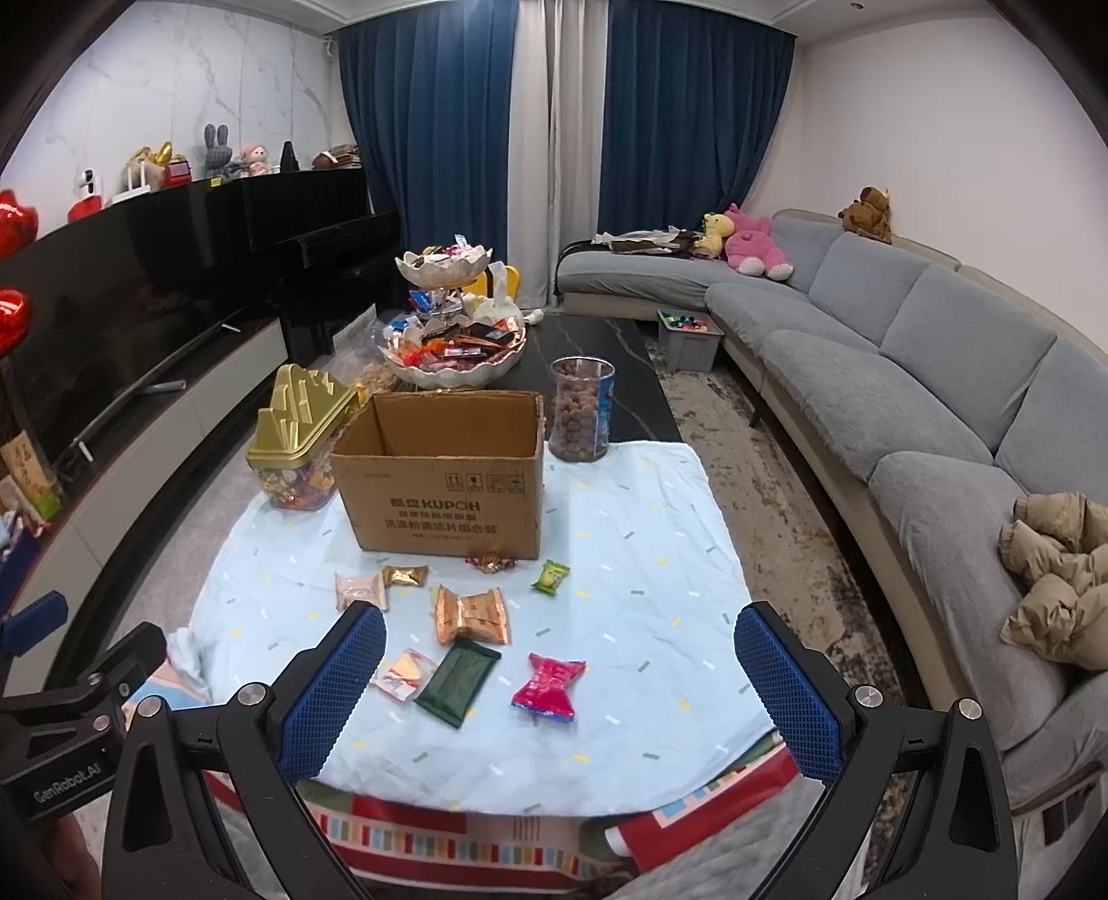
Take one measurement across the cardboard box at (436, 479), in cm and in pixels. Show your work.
Physical span ≈ 20.5 cm
Edges: (433, 554), (440, 393)
Span in pixels = √((440 - 433)² + (554 - 393)²) = 161 px
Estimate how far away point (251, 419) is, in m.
1.492
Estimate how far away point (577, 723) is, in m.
0.350
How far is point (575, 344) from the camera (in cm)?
106.4
